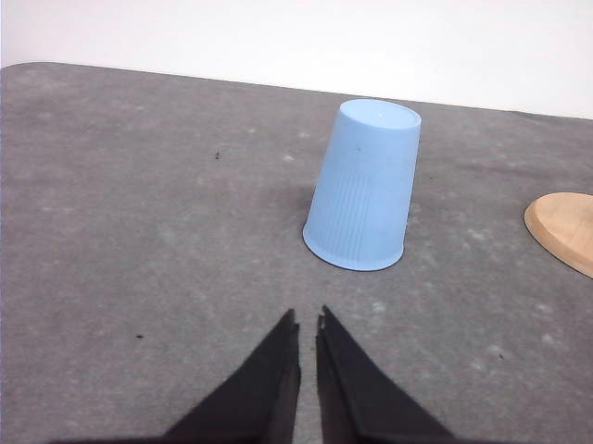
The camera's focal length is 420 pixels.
Operator: Looking at this photo, what's the depth of the inverted cup at [361, 190]? Answer in a sentence.
Robot: The distance between the camera and the inverted cup at [361, 190] comes out to 11.5 in.
Operator: Work out how far the point at [415, 184] is from the camera's viewpoint. Use a full sentence.
Robot: Relative to the camera, the point at [415, 184] sits at a depth of 17.8 in.
Operator: please estimate depth for the point at [213, 185]
Use a full sentence.
Robot: Judging by eye, the point at [213, 185] is 15.8 in from the camera.
Operator: Report the depth value at the point at [494, 399]. Use a full sentence.
Robot: From where the picture was taken, the point at [494, 399] is about 9.4 in away.
Operator: Measured from the camera, is the point at [252, 393] farther than the point at [340, 18]?
Robot: No
Operator: Figure out whether the point at [376, 21] or the point at [122, 265] is nearer the camera. Use a full sentence.
Robot: The point at [122, 265] and the point at [376, 21] differ in depth, and the closer of them is the point at [122, 265].
Operator: I'm wondering how far the point at [376, 21] is from the point at [340, 18]. Use a full sentence.
Robot: distance from the point at [340, 18] to the point at [376, 21] is roughly 2.2 in
